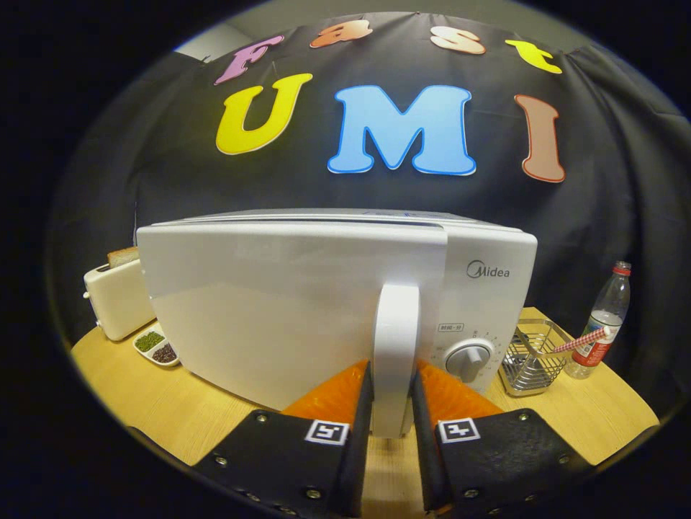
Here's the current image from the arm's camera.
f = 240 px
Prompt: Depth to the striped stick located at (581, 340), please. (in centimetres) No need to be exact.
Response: It's 14cm away.

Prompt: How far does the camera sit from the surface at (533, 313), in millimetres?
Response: Somewhere near 402mm.

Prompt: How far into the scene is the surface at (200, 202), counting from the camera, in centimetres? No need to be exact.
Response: Somewhere near 61cm.

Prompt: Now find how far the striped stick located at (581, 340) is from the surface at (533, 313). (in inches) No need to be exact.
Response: roughly 13in

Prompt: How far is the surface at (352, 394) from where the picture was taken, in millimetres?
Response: About 96mm from the camera.

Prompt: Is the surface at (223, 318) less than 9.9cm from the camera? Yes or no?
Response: no

